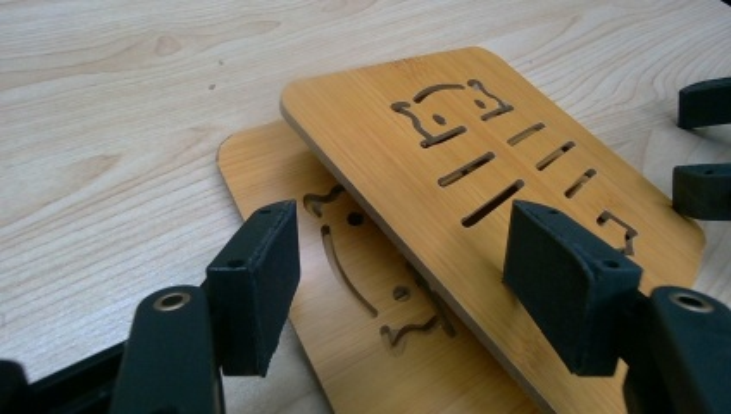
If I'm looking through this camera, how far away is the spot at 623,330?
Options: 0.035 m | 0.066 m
0.066 m
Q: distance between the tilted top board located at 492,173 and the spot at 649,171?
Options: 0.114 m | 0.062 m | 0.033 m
0.114 m
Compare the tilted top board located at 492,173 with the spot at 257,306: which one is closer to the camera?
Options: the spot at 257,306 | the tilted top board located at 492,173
the spot at 257,306
